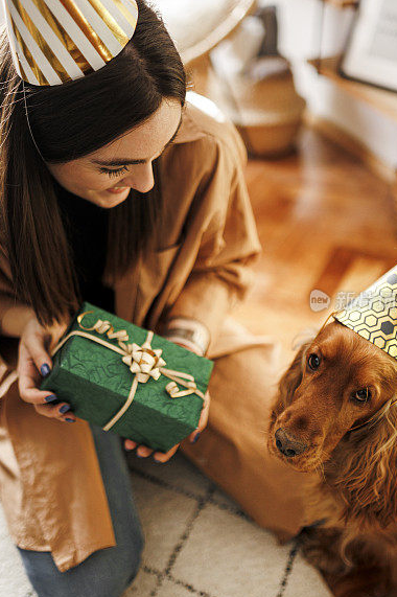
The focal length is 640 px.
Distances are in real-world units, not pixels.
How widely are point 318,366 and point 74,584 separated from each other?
0.69 meters

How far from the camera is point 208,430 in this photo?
1374mm

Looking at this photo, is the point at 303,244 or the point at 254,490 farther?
the point at 303,244

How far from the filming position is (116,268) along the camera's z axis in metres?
1.23

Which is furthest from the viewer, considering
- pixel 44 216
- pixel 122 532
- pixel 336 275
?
pixel 336 275

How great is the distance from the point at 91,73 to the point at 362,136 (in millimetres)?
1928

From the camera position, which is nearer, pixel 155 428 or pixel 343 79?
pixel 155 428

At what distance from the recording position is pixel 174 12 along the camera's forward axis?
2100 millimetres

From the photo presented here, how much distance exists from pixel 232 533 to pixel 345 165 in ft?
5.32

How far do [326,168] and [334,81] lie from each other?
450 millimetres

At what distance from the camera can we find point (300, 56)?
2846 mm

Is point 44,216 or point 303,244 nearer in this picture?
point 44,216

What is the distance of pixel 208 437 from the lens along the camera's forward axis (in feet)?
4.54

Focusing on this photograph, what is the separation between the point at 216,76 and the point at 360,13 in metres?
0.56

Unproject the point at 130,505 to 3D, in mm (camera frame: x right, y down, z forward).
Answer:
(-141, 426, 1324)

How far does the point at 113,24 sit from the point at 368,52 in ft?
4.87

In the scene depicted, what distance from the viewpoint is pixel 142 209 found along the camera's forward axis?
45.4 inches

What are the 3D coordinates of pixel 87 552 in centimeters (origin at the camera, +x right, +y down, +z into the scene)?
(-21, 47, 118)

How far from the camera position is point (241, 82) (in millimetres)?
2522

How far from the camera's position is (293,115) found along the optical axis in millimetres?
2495

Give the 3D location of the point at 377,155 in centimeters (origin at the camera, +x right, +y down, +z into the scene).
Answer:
(69, -55, 247)

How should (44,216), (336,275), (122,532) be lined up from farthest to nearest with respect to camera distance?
(336,275)
(122,532)
(44,216)

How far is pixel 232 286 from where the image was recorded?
1.38m
